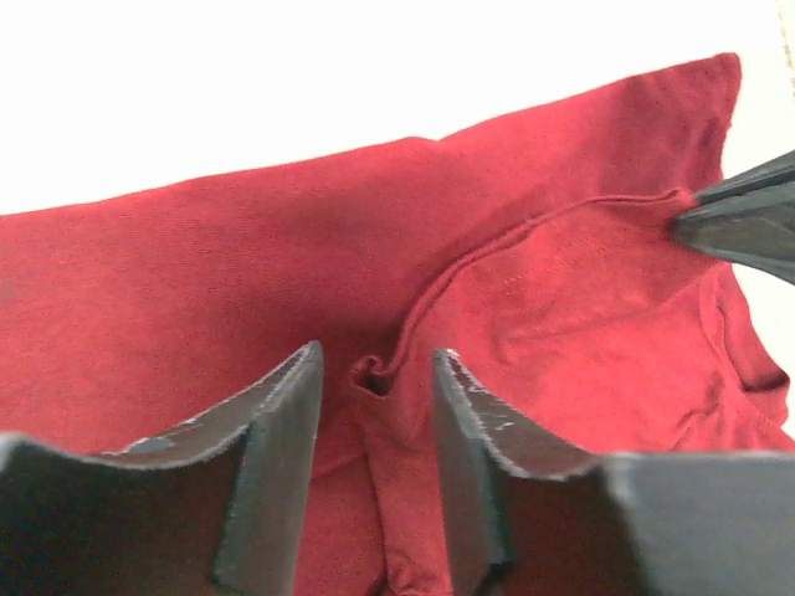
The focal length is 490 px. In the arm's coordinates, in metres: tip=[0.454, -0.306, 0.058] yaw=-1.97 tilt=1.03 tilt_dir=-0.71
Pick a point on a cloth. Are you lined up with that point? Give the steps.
Cloth: at (150, 303)
Where the gripper would land, going straight down: (342, 354)
Gap right in the picture ≈ -0.063 m
Gap up in the picture ≈ 0.016 m
Picture right, in the arm's axes = (cos(yaw), sin(yaw)) = (cos(-1.97), sin(-1.97)) = (-0.389, -0.921)
Picture up, in the arm's axes = (-sin(yaw), cos(yaw)) = (0.921, -0.389)
Move = gap right × picture right + gap up × picture up = -0.063 × (-0.389, -0.921) + 0.016 × (0.921, -0.389) = (0.039, 0.052) m
New position = tip + move = (0.454, -0.306) + (0.039, 0.052) = (0.493, -0.254) m
Distance to move = √(0.039² + 0.052²) = 0.065 m
Lined up (within 0.02 m)? 0.065 ≥ 0.02, so no
